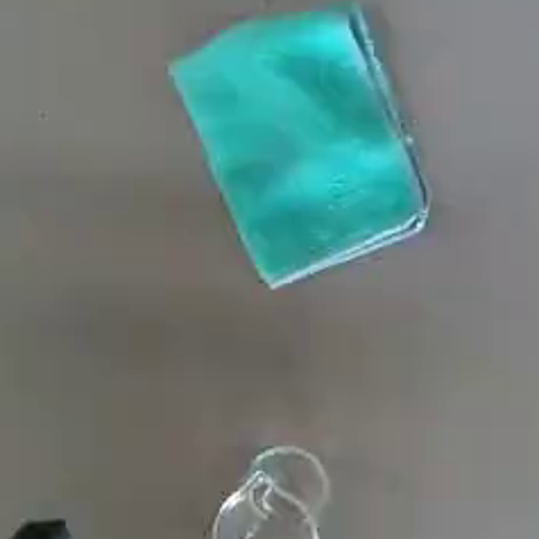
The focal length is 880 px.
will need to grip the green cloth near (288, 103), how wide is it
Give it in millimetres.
It's about 115 mm across.
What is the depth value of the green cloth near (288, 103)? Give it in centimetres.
That's 50.5 cm.
